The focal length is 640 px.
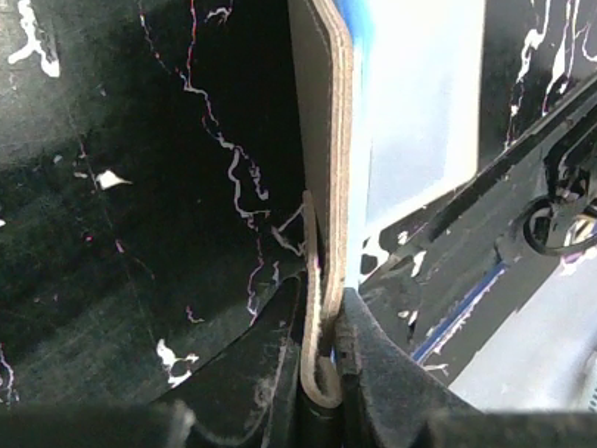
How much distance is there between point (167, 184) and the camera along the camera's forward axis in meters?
0.157

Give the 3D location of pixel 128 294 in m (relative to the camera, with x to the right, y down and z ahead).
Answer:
(-0.042, 0.017, 0.161)

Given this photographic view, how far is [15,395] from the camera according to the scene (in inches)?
5.79

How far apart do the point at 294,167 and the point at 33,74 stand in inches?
3.31

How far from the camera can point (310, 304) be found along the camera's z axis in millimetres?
118

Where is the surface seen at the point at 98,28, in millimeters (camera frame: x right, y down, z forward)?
(-40, -39, 129)

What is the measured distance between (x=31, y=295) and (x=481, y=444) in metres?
0.128

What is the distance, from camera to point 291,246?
0.668 feet

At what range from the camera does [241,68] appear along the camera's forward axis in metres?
0.160

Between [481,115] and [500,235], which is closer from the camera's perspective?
[481,115]

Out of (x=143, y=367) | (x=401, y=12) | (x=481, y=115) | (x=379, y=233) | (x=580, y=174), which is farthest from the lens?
(x=580, y=174)

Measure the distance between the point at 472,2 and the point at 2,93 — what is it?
0.540 ft

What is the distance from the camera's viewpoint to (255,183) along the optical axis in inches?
7.10

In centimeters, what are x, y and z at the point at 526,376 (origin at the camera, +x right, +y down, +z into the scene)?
(18.5, 12.3, 50.7)

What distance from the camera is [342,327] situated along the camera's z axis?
0.369 ft

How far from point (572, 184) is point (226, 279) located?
0.276m

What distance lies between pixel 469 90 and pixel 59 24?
0.546 feet

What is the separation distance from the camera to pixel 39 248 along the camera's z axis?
13.7 cm

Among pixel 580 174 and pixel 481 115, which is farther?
pixel 580 174

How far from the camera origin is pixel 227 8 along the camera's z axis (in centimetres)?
15.0

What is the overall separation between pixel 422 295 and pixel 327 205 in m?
0.184

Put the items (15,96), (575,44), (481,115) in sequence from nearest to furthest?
(15,96)
(481,115)
(575,44)

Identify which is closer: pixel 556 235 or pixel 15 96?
pixel 15 96
